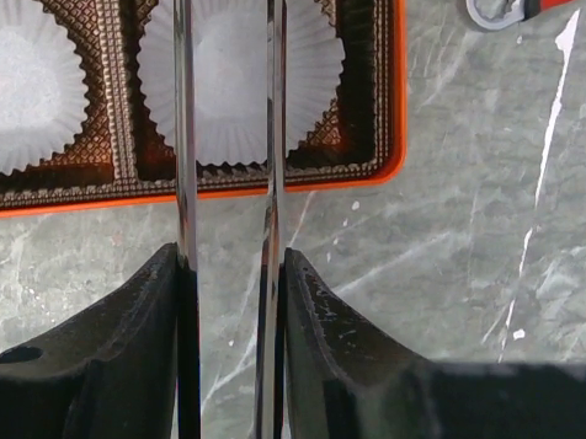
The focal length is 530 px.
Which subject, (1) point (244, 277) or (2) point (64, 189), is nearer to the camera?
(2) point (64, 189)

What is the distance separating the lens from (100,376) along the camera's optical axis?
61 mm

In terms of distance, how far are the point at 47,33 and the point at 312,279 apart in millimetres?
158

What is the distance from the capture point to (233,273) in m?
0.27

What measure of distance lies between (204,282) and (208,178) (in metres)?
0.08

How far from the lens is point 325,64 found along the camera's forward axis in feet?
0.72

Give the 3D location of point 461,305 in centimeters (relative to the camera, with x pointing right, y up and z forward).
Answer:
(9.2, -4.7, 30.0)

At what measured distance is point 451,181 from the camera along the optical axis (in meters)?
0.28

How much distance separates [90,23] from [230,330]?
0.16m

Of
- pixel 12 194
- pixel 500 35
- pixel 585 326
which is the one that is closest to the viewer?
pixel 12 194

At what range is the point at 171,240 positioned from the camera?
0.839 ft

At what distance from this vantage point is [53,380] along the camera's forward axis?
48mm

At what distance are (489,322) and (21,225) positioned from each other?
0.824 ft

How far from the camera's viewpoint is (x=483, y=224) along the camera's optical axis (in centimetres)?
28.9

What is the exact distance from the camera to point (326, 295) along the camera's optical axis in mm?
107

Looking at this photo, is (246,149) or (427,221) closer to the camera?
(246,149)

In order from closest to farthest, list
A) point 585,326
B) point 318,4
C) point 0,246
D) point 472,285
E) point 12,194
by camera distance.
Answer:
point 12,194, point 318,4, point 0,246, point 472,285, point 585,326

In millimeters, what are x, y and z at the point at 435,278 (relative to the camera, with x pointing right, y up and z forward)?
(76, -31, 292)

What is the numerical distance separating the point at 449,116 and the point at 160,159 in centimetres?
14.7

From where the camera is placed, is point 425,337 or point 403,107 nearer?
point 403,107

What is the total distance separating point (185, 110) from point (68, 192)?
0.06m

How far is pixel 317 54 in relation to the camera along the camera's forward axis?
22.0 centimetres

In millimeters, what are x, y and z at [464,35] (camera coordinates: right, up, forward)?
(84, 90, 260)
